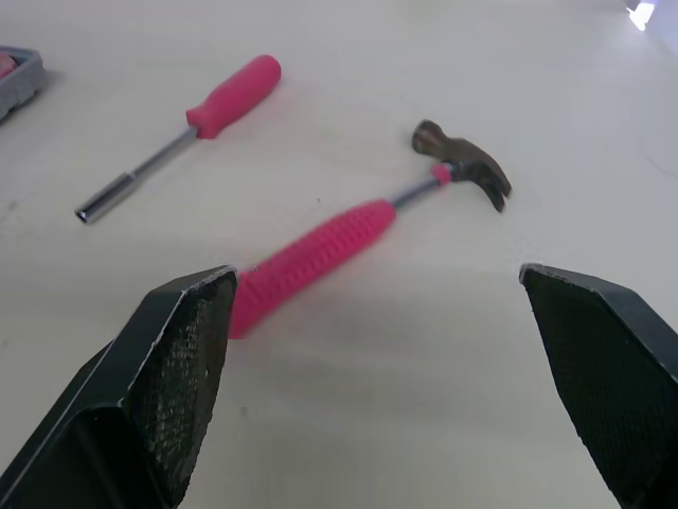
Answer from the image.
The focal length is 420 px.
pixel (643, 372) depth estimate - 6.1 centimeters
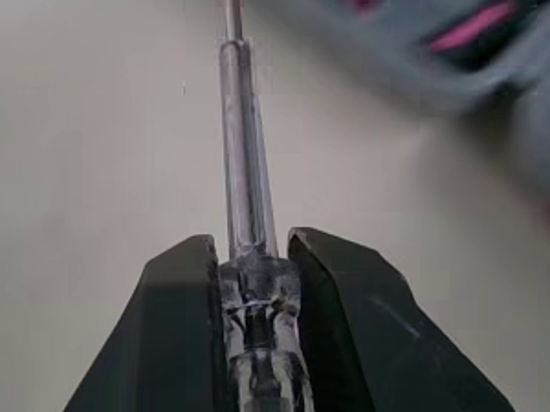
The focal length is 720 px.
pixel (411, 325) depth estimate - 7.5 centimeters
